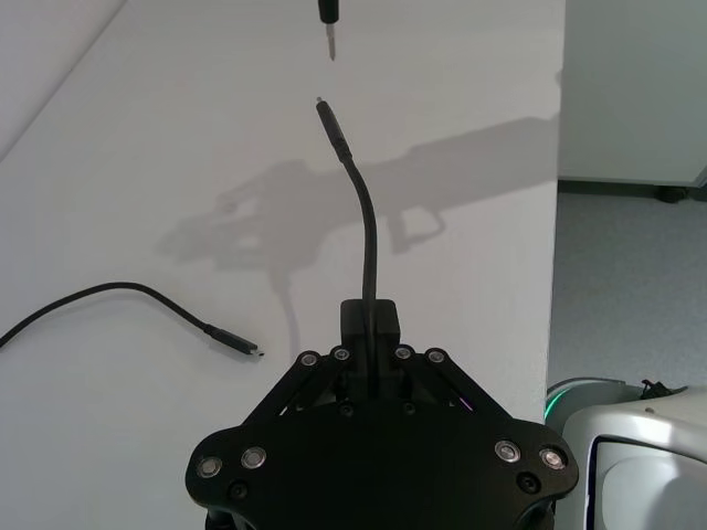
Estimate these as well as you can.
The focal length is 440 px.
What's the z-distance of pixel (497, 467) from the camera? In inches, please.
approximately 3.9 inches
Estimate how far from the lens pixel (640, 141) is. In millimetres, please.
approximately 1224 millimetres
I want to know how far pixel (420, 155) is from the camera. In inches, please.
approximately 14.0 inches
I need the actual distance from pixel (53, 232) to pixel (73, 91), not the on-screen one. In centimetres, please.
approximately 20.3 centimetres
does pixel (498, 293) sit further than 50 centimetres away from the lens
no
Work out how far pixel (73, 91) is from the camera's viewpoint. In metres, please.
approximately 0.442 metres
